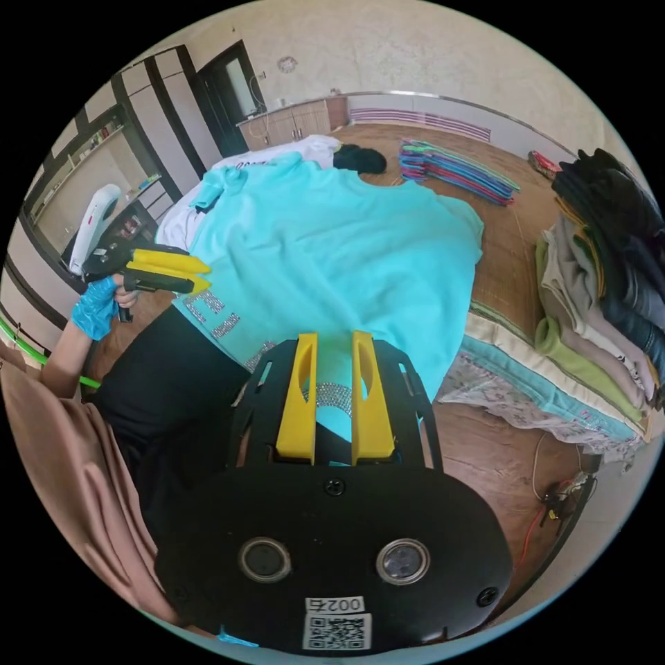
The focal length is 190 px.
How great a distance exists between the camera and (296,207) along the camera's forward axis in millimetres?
415

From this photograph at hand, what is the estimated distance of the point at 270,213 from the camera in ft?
1.315

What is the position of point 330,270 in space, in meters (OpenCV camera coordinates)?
(-0.007, -0.101, 0.299)

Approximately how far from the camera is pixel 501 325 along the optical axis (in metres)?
0.247

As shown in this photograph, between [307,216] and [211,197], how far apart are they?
0.373 metres

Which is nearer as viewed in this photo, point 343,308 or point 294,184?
point 343,308

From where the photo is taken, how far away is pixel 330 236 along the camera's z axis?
34.0cm

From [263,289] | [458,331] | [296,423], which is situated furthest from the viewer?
[263,289]

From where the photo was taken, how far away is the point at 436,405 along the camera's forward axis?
29.40 inches

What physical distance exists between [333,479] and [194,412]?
280mm

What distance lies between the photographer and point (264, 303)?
0.285 meters

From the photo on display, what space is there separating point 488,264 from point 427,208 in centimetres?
17.9

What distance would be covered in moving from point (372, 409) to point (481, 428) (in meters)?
0.966

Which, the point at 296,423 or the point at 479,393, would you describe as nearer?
the point at 296,423

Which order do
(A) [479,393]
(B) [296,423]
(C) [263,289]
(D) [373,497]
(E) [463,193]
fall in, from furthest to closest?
(E) [463,193]
(A) [479,393]
(C) [263,289]
(B) [296,423]
(D) [373,497]

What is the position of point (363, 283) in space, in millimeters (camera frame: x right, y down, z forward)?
(41, -73, 274)

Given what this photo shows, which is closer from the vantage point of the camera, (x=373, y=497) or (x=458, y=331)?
(x=373, y=497)

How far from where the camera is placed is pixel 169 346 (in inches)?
10.15

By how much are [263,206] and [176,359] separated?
403 mm

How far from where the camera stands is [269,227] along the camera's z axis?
0.374 meters

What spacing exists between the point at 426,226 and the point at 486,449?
3.096 ft

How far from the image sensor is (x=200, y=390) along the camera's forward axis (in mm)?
240

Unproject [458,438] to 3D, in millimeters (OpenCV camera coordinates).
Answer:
(543, 457, 676)
